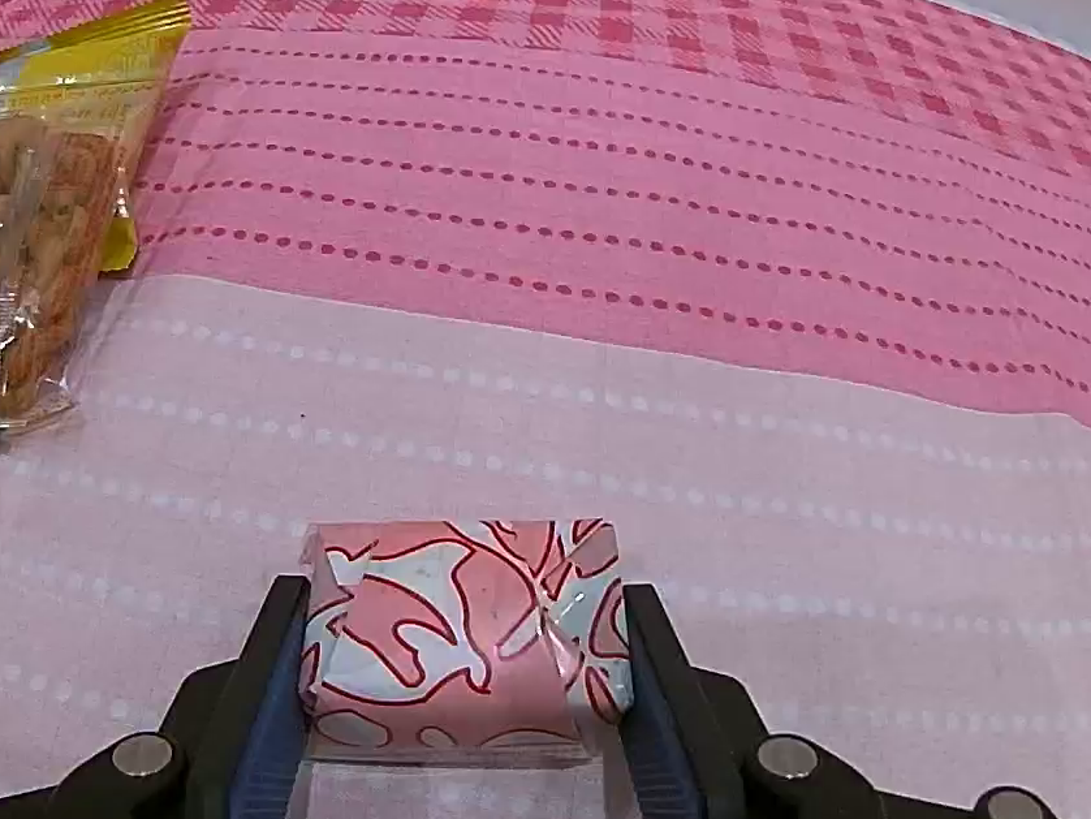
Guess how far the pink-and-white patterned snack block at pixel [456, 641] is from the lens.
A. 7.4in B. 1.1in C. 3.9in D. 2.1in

C. 3.9in

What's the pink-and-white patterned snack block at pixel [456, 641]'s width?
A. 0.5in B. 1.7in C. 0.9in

B. 1.7in

